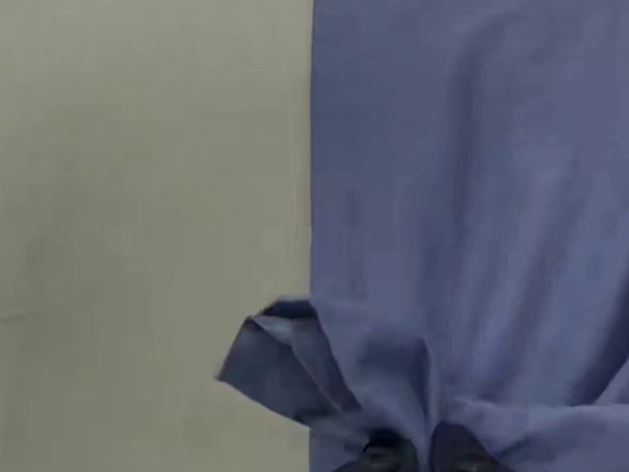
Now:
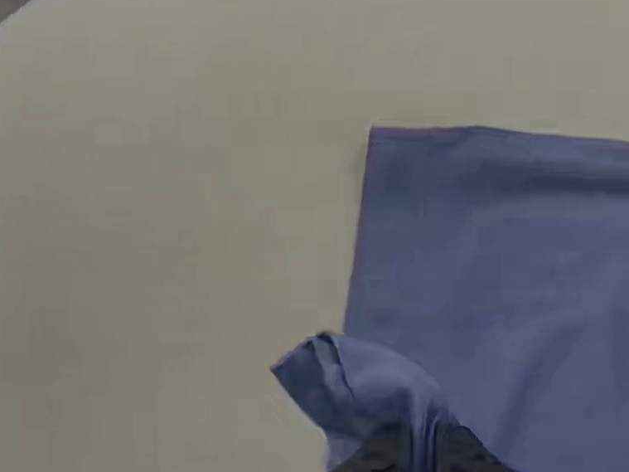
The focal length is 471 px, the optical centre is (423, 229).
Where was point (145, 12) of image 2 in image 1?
out of view
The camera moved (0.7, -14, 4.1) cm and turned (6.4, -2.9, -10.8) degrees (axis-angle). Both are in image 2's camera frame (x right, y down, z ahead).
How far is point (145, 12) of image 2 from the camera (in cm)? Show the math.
Match in image 1: out of view, so can't triangulate
Depth by eye ≈ 54.7 cm
